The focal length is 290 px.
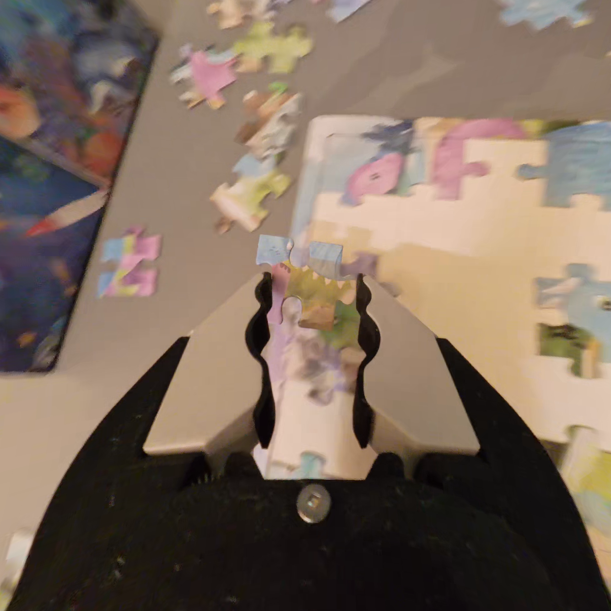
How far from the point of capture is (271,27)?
0.780ft

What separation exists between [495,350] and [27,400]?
0.316m

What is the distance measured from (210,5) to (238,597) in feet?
1.242

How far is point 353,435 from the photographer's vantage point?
16.5cm

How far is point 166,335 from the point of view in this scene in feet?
0.668

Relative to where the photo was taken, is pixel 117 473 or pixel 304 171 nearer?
pixel 117 473

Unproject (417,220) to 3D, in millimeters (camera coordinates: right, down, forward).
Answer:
(74, -55, 182)

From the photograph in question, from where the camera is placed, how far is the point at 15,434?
0.699 feet

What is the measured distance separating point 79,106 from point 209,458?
272 millimetres

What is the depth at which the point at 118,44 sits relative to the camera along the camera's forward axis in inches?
9.18

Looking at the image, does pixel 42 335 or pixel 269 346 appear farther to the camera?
pixel 42 335

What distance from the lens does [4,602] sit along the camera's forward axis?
0.626ft

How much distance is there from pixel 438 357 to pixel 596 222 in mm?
164

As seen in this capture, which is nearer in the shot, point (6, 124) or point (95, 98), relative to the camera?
point (6, 124)

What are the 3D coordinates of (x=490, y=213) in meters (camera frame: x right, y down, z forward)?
(0.117, -0.058, 0.173)

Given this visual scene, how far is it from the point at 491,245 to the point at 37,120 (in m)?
0.302

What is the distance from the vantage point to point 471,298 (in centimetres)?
16.6

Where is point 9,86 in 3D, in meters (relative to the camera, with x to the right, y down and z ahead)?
(-0.180, -0.134, 0.186)

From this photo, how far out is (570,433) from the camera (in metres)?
0.142

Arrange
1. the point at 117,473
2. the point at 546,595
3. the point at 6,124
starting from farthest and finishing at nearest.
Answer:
the point at 6,124
the point at 117,473
the point at 546,595

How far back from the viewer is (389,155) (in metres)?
0.195

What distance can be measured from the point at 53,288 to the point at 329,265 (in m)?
0.198

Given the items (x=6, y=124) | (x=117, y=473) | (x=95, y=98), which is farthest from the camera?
(x=95, y=98)
